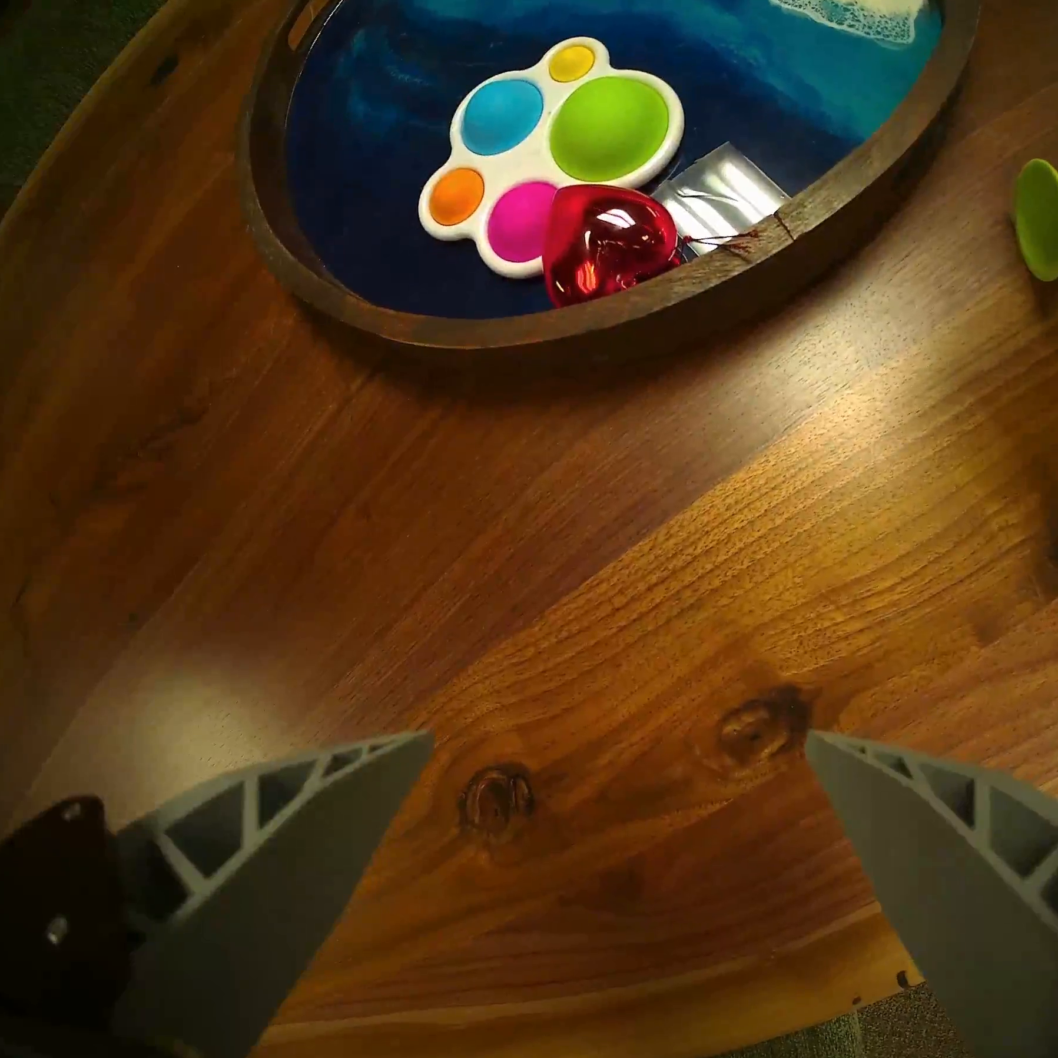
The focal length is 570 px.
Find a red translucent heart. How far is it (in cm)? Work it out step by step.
Position in the image: (608, 241)
Edges: (543, 251), (673, 222)
Apparent size = √((673 - 543)² + (251 - 222)²) = 133 px
Actual size ≈ 5.9 cm
Distance = focal length · actual size / apparent size = 570 · 5.9 / 133 = 25.3 cm
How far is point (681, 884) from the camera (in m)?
0.27
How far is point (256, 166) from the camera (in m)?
0.30
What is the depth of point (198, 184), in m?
0.36
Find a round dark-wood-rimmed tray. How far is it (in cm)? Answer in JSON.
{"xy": [744, 277], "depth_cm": 21.5}
